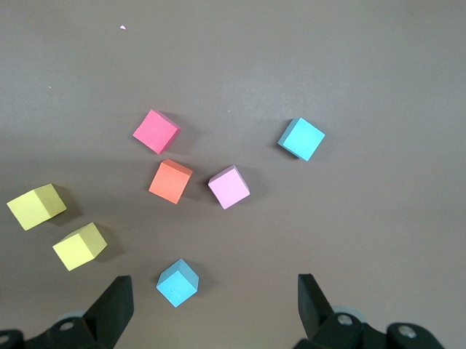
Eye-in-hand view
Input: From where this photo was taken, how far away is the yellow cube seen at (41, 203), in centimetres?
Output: 52.8 centimetres.
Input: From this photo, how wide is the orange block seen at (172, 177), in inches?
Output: 2.3 inches.
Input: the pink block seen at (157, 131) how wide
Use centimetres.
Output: 6.3 centimetres.
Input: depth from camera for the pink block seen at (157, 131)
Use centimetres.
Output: 51.8 centimetres.
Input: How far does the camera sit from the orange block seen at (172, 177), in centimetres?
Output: 53.6 centimetres.
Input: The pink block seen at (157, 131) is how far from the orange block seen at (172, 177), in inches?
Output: 3.6 inches.
